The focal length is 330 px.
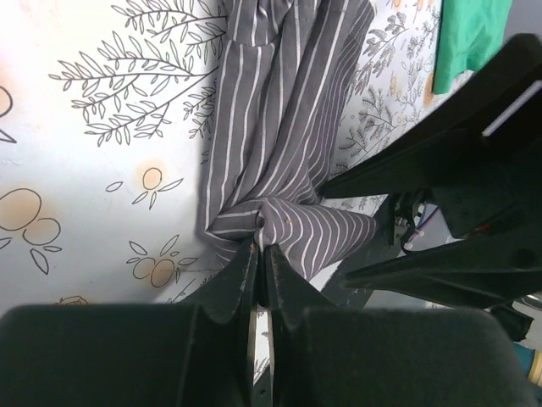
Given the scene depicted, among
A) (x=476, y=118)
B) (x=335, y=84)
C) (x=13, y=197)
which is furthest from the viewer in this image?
(x=335, y=84)

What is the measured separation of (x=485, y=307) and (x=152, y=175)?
7.21 inches

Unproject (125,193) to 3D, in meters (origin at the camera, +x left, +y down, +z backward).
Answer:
(0.049, -0.005, -0.117)

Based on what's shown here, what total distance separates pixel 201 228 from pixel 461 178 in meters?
0.151

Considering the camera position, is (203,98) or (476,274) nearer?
(203,98)

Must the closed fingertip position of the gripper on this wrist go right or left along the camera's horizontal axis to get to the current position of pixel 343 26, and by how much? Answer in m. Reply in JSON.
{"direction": "right", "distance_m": 0.037}

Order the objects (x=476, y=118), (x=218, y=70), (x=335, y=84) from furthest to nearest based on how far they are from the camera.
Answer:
1. (x=335, y=84)
2. (x=476, y=118)
3. (x=218, y=70)

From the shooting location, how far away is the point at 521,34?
0.143 m

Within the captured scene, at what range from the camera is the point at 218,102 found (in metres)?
0.132

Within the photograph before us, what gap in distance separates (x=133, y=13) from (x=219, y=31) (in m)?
0.036

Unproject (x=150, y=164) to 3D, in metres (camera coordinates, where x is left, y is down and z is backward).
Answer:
(0.042, -0.015, -0.121)

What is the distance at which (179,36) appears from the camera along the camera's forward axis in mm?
115

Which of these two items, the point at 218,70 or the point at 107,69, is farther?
the point at 218,70

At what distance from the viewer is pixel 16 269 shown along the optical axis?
97 millimetres

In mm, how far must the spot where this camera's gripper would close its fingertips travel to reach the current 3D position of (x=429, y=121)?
110

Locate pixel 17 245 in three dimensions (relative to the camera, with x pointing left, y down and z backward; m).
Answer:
(0.072, 0.011, -0.095)

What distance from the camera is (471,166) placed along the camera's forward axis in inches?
7.24

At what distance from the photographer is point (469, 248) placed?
146 millimetres

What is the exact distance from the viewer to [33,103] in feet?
0.290

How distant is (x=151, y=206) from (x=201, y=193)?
0.024m

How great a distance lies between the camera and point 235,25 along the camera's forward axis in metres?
0.125

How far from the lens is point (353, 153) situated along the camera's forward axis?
0.248 meters

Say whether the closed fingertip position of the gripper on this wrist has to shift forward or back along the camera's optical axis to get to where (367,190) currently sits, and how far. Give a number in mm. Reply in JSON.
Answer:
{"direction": "forward", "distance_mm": 54}

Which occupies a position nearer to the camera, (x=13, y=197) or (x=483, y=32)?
(x=13, y=197)

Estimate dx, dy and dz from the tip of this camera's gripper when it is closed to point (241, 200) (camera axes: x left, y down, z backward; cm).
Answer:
(0.9, -2.1, -0.1)
